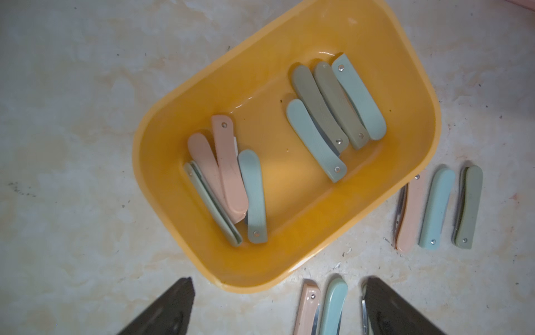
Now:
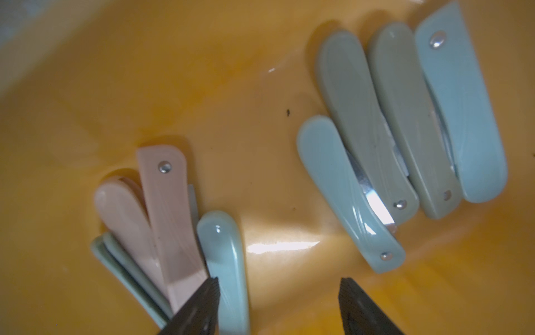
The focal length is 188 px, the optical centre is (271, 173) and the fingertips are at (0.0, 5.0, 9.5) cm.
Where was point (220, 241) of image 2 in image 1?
[249, 162]
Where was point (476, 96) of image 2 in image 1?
[362, 89]
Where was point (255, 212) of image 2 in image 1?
[267, 152]
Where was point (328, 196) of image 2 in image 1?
[303, 139]
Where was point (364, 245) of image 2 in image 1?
[325, 165]
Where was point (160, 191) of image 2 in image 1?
[221, 136]
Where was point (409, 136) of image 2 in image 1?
[337, 108]
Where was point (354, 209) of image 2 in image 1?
[316, 144]
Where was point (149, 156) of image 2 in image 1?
[217, 119]
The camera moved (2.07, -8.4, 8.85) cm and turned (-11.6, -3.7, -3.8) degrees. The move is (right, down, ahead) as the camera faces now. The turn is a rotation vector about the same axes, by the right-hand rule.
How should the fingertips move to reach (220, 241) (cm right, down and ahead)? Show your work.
Match in image 1: (249, 162)
Lens distortion: small
Without the rotation = (249, 162) rotated by (11.6, 3.7, 3.8) degrees = (263, 122)
Disparity in y = 122 − 241 = -119 px
Pixels from centre = 122 − 173 = -51 px
Depth = (focal length × move down − pixels from centre × move ahead) / disparity = (188 × (-8.4) − (-51) × 8.85) / (-119) = (-1579.2 − (-451.35)) / (-119) = -1127.85 / (-119) = 9.5 cm
Right of the camera ≈ -2.6 cm
Down from the camera ≈ 3.2 cm
Offset = (right, down, depth) − fingertips = (-2.6, 3.2, 9.5) − (0.0, 5.0, 9.5) = (-2.6, -1.8, 0.0) cm
Would closing now pinch that exact spot? maybe
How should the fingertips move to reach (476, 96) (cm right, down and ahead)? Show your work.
Match in image 1: (362, 89)
Lens distortion: small
Without the rotation = (362, 89) rotated by (11.6, 3.7, 3.8) degrees = (398, 42)
Disparity in x = 398 − 476 = -78 px
Pixels from centre = 398 − 271 = 127 px
Depth = (focal length × move right − pixels from centre × move ahead) / disparity = (188 × 2.07 − 127 × 8.85) / (-78) = (389.16 − 1123.95) / (-78) = -734.79 / (-78) = 9.4 cm
Right of the camera = (x − centre x) × depth / focal length = (476 − 271) × 9.4 / 188 = 10.2 cm
Down from the camera = (y − centre y) × depth / focal length = (96 − 173) × 9.4 / 188 = -3.9 cm
Offset = (right, down, depth) − fingertips = (10.2, -3.9, 9.4) − (0.0, 5.0, 9.5) = (10.2, -8.9, -0.1) cm
Would closing now pinch that exact spot? no
